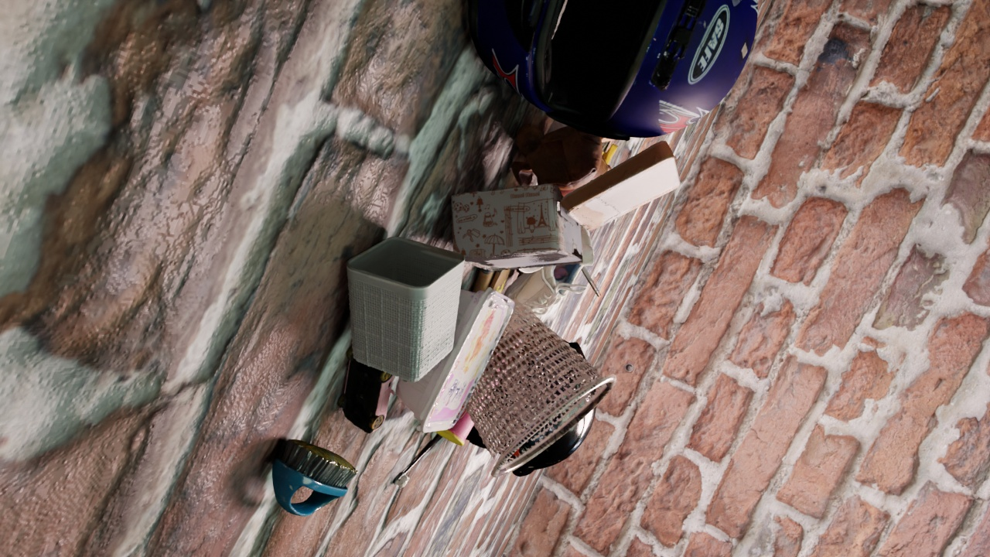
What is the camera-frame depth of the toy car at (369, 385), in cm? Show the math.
Edges: (349, 348), (370, 432)
Physical size across the view ≈ 9.6 cm
Size in pixels = √((370 − 349)² + (432 − 348)²) = 87 px
Focal length ≈ 710 px
Distance from the camera = focal length × physical size ÷ size in pixels = 710 × 9.6 ÷ 87 = 78.3 cm
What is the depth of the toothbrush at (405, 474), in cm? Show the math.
Edges: (441, 436), (396, 485)
Physical size across the view ≈ 11.3 cm
Size in pixels = √((441 − 396)² + (485 − 436)²) = 67 px
Distance from the camera = focal length × physical size ÷ size in pixels = 710 × 11.3 ÷ 67 = 119.7 cm
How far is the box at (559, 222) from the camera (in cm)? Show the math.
Edges: (454, 243), (679, 184)
Physical size across the view ≈ 27.9 cm
Size in pixels = √((679 − 454)² + (243 − 184)²) = 233 px
Distance from the camera = focal length × physical size ÷ size in pixels = 710 × 27.9 ÷ 233 = 85.0 cm
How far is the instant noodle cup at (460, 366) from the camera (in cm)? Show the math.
Edges: (512, 300), (420, 430)
Physical size across the view ≈ 18.3 cm
Size in pixels = √((512 − 420)² + (430 − 300)²) = 159 px
Distance from the camera = focal length × physical size ÷ size in pixels = 710 × 18.3 ÷ 159 = 81.7 cm
